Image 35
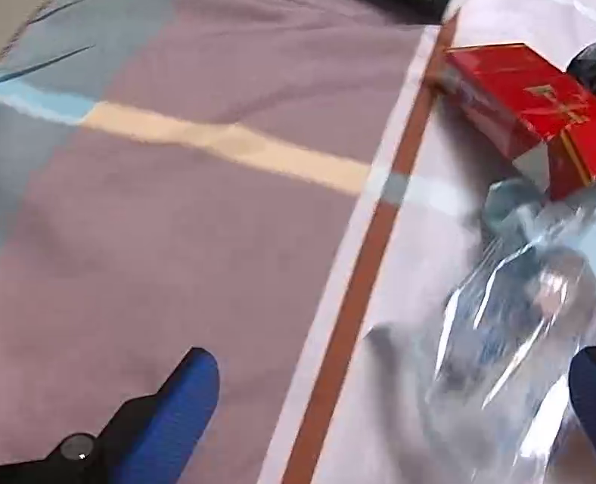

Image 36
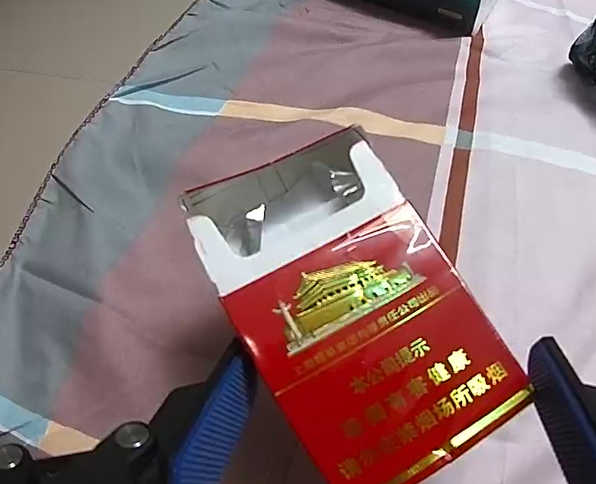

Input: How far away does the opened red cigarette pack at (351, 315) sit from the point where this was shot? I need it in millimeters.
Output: 108
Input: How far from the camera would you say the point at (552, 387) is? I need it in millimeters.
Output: 88
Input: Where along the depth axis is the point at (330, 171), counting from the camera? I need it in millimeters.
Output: 125
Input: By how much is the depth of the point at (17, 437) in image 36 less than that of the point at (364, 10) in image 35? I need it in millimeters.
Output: 69
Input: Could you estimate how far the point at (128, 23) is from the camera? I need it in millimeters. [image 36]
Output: 1257
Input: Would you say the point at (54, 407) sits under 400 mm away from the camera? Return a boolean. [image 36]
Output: true
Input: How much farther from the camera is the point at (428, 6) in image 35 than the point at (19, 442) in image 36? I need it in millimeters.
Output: 64
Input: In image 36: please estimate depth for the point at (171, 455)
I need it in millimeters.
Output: 75
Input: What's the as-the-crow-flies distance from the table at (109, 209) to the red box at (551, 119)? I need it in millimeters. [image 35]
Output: 178
